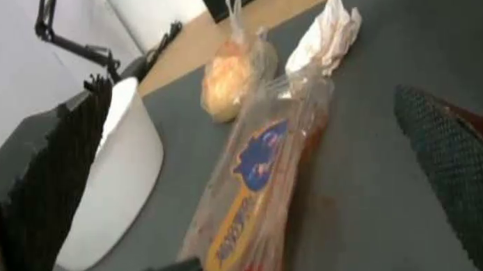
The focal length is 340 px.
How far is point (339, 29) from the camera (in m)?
0.359
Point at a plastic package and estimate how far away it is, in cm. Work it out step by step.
Position in the image: (244, 61)
Endpoints: (217, 51), (276, 68)
Size in the image = √((276 − 217)² + (68 − 51)²) = 61 px
Real size ≈ 8.0 cm
Depth = focal length × real size ÷ size in the image = 340 × 8.0 ÷ 61 = 44.6 cm
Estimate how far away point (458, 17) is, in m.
0.300
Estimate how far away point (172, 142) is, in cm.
51.4
